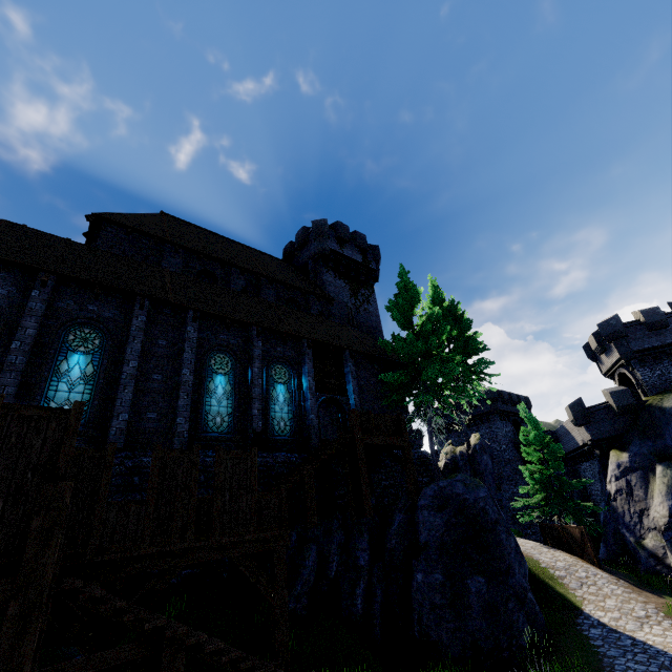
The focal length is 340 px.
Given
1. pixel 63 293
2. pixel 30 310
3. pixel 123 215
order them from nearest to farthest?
pixel 30 310, pixel 63 293, pixel 123 215

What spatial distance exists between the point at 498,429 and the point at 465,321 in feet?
82.3

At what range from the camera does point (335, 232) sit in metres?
30.1

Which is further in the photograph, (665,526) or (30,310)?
(665,526)

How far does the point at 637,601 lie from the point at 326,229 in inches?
1140

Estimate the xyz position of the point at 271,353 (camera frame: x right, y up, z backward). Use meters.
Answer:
(-3.24, -0.87, -16.86)

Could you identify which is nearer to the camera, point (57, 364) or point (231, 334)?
point (57, 364)

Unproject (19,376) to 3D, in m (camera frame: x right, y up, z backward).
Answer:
(-9.51, -1.21, -10.09)

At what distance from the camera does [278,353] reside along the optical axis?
17156 mm

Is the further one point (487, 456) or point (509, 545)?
point (487, 456)

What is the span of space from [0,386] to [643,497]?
33604mm

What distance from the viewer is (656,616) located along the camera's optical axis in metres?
13.8

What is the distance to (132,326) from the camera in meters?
12.8

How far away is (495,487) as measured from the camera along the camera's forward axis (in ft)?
64.6

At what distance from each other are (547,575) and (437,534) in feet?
34.8

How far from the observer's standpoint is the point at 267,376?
16094mm

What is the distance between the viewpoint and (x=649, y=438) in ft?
77.8

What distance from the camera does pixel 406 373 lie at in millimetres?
18672

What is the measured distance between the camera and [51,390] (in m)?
10.8

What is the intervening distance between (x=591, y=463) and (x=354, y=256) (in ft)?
94.3

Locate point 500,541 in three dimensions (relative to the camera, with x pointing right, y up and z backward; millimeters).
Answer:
(6614, -8262, -13523)

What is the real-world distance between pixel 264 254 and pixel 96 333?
57.0ft

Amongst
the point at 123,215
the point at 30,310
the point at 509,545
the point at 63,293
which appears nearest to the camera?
the point at 30,310
